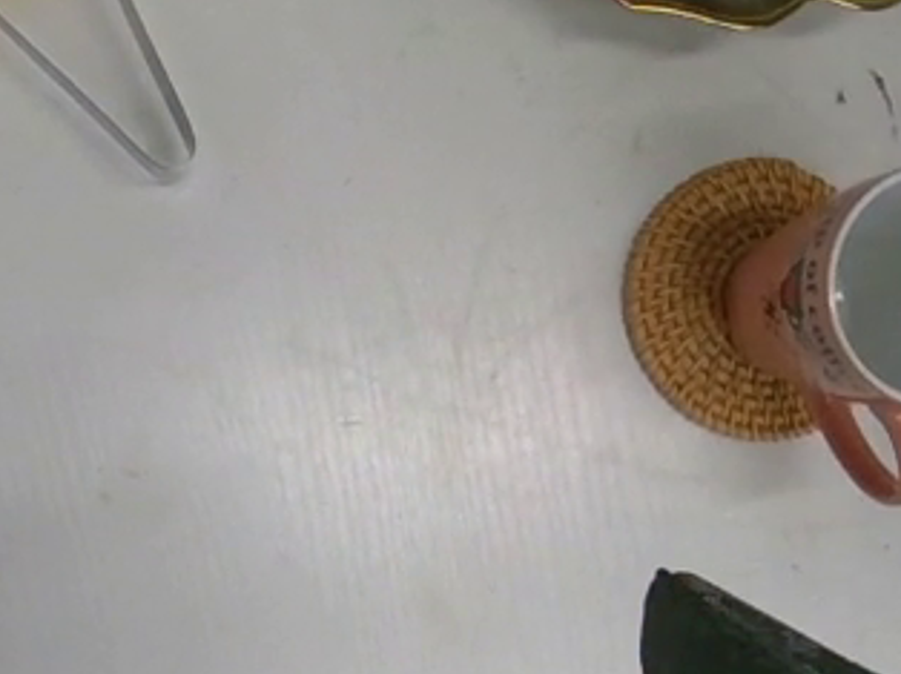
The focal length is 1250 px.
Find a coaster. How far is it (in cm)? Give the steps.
Pixel: (736, 202)
Edges: (713, 429), (733, 163)
Size in the image = √((733 - 713)² + (429 - 163)²) = 267 px
Actual size ≈ 9.3 cm
Depth = focal length × actual size / size in the image = 1250 × 9.3 / 267 = 43.5 cm
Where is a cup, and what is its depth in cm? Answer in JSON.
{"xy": [888, 296], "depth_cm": 38.4}
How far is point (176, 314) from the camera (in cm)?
42.0
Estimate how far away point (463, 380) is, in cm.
43.0
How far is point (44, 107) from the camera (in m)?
0.415
